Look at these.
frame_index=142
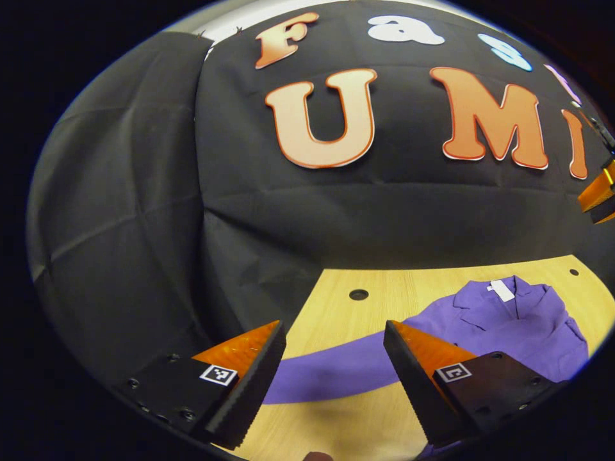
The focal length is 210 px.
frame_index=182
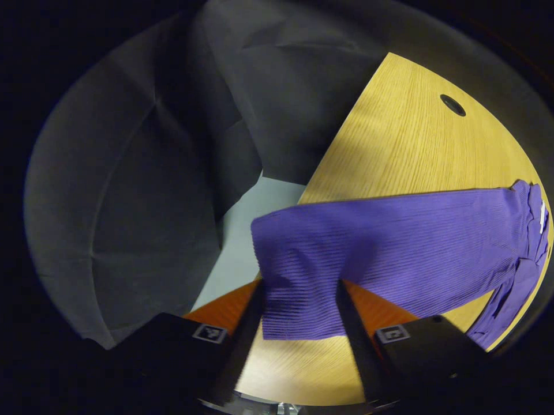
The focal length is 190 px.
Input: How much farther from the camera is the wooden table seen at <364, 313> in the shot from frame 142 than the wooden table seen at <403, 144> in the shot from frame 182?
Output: 33.6 cm
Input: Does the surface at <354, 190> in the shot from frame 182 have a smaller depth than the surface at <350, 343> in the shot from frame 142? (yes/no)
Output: yes
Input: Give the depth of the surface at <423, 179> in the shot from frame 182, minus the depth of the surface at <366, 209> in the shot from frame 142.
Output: -43.8 cm
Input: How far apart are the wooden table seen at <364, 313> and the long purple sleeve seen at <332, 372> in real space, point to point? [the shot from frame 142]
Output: 20.6 cm
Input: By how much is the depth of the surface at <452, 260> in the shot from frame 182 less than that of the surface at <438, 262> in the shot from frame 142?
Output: 46.5 cm
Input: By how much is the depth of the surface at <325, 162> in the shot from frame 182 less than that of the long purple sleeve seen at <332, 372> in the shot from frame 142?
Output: 16.3 cm
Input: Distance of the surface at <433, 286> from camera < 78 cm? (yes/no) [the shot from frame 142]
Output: yes
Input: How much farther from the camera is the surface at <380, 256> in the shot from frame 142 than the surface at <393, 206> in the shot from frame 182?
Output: 50.5 cm
